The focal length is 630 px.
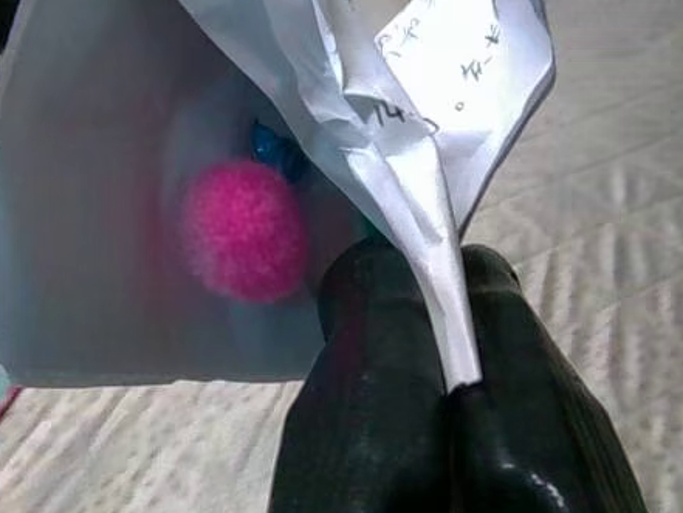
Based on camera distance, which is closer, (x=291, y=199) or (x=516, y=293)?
(x=516, y=293)

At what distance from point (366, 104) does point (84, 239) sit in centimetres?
4.4

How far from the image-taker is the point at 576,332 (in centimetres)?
54.1

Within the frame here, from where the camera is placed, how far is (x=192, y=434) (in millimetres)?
531

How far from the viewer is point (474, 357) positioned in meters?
0.065

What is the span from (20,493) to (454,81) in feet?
1.769

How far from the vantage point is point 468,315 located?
67 mm

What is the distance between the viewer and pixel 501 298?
0.075 metres

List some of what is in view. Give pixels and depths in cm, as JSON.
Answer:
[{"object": "wrapper", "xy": [267, 155], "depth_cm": 10.1}]

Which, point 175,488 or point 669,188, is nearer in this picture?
point 175,488

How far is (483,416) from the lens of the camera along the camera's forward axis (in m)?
0.061

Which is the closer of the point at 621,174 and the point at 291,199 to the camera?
the point at 291,199

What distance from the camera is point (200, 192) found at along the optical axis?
0.099 m

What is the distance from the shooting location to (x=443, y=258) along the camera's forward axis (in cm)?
7.1

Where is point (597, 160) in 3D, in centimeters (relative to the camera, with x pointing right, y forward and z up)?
(30.3, 73.1, 11.4)

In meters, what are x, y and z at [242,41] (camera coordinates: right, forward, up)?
(-0.014, 0.087, 0.030)

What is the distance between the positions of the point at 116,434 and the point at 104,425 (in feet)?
0.059

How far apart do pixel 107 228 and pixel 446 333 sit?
2.10 inches
